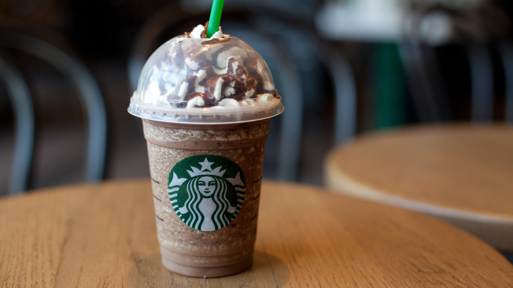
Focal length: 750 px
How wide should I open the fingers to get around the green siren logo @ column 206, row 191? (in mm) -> Approximately 52 mm
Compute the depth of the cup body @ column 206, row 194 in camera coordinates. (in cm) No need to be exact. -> Approximately 50 cm
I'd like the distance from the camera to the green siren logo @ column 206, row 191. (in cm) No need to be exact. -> Approximately 50 cm
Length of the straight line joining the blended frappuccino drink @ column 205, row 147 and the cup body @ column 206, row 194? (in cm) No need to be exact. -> Approximately 3 cm
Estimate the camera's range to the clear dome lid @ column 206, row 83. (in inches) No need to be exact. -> Approximately 19 in
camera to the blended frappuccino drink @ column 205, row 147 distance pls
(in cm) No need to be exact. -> Approximately 48 cm
